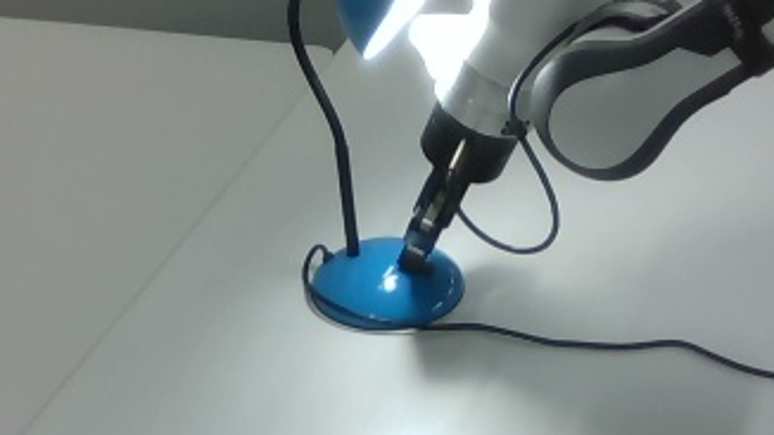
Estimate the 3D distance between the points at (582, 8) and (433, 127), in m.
0.163
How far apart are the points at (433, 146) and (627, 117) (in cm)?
22.3
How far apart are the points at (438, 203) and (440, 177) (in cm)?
2.3
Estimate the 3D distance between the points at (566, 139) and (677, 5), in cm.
14.3
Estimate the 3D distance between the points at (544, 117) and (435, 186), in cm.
18.5
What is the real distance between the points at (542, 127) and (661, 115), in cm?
8.4
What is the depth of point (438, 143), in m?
1.155
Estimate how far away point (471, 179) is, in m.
1.164
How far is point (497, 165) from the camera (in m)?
1.160
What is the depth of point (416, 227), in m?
1.178
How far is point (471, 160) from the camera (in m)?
1.149
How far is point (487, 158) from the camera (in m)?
1.150
